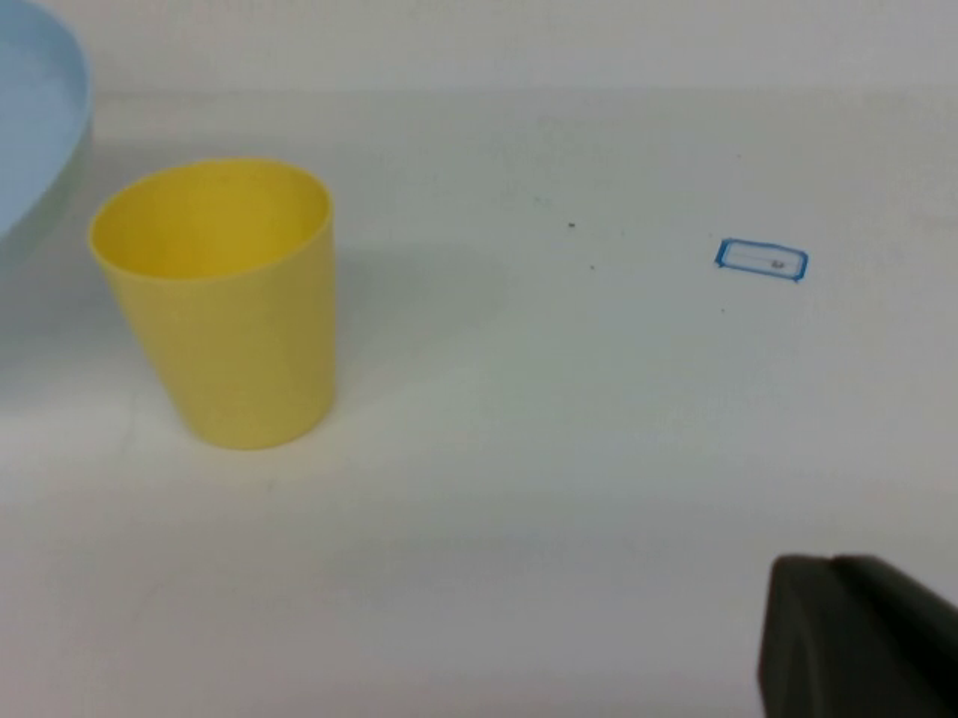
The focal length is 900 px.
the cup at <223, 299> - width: 3 in
